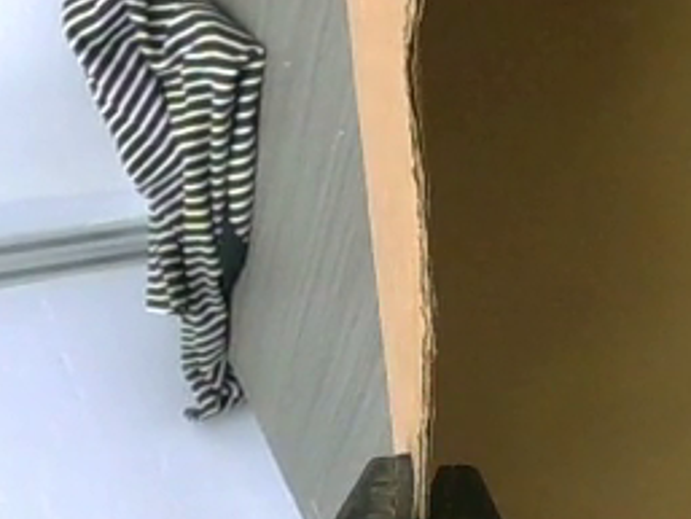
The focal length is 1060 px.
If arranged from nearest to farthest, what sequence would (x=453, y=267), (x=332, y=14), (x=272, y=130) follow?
(x=453, y=267), (x=332, y=14), (x=272, y=130)

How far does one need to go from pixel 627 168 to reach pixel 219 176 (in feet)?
1.761

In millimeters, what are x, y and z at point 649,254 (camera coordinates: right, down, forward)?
(55, -1, 188)

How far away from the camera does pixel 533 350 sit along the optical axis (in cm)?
18.2

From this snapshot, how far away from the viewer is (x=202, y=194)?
2.351 ft

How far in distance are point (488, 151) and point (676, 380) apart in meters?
0.057

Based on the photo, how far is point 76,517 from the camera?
760 millimetres

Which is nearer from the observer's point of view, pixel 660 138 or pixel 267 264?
pixel 660 138

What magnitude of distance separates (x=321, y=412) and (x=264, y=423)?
0.113m

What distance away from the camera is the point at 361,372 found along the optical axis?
0.606m

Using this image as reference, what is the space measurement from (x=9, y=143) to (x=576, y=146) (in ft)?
2.346

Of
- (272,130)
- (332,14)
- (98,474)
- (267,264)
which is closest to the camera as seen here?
(332,14)

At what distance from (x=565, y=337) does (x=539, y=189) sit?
0.027 m

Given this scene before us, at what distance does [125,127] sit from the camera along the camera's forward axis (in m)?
0.752

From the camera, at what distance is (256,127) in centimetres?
67.9

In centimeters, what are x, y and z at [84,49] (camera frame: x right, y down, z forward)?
(-17.2, -13.8, 73.2)

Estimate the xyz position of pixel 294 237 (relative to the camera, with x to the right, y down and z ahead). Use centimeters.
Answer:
(-3.0, -1.2, 65.8)

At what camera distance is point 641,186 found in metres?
0.186

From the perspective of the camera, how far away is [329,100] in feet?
1.916

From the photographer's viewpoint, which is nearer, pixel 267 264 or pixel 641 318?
pixel 641 318

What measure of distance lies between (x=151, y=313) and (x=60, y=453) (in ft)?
0.520

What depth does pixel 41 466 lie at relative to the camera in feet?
2.565

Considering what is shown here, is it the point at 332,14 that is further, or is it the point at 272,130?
the point at 272,130
